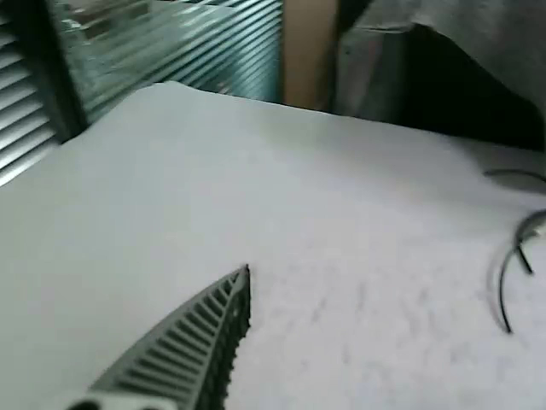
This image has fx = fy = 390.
Q1. I want to know how far the surface at x=27, y=110 is from the camera. Use inches. Round it. Reply in plain English.
A1. In camera coordinates, the surface at x=27, y=110 has a depth of 19 inches.

Q2. Measure how far the surface at x=80, y=345 and the surface at x=275, y=298 are from each other. Use inches. Round it. Reply in plain English.
A2. Measured in 3D, the distance from the surface at x=80, y=345 to the surface at x=275, y=298 is 7 inches.

Q3. Work out how far the surface at x=401, y=80 is from the camera's viewpoint. Use inches. Round it. Reply in plain English.
A3. The depth of the surface at x=401, y=80 is 22 inches.

Q4. Not the pixel distance, the real one: how far is the surface at x=231, y=228 from the surface at x=256, y=141? Use inches. Round it. Reply in plain English.
A4. The distance of the surface at x=231, y=228 from the surface at x=256, y=141 is about 6 inches.

Q5. Camera distance of the surface at x=231, y=228? Use inches. Round it. Reply in plain English.
A5. The surface at x=231, y=228 has a depth from the camera of 16 inches.

Q6. what is the distance from camera to the surface at x=256, y=141 minus the distance to the surface at x=80, y=345
Use inches. Round it. Reply in plain English.
A6. Relative to the surface at x=80, y=345, the surface at x=256, y=141 is further back by 7 inches.

Q7. the depth at the surface at x=275, y=298? Use inches. Round it. Reply in plain English.
A7. Measured from the camera, the surface at x=275, y=298 is 14 inches away.

Q8. Depth to the surface at x=499, y=266, please. Use inches. Round it. Reply in plain English.
A8. The distance between the lens and the surface at x=499, y=266 is 15 inches.

